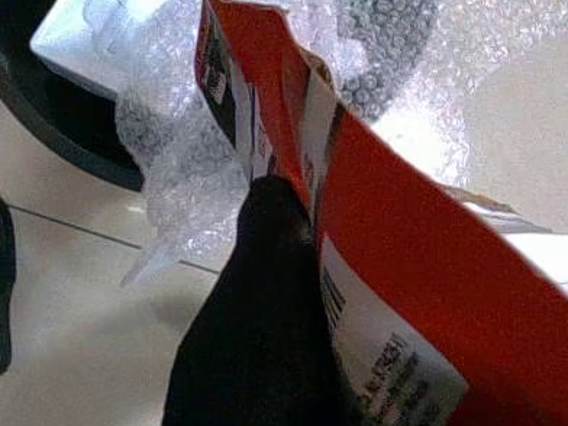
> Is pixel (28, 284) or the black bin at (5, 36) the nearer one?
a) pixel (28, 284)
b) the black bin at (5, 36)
b)
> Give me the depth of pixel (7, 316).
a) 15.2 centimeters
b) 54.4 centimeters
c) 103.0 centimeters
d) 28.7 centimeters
b)
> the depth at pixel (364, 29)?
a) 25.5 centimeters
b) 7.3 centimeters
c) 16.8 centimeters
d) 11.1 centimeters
a)
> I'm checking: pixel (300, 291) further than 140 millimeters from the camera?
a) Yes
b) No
b)
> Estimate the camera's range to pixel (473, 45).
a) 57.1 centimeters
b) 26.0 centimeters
b)
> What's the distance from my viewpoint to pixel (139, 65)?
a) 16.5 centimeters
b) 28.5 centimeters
b)
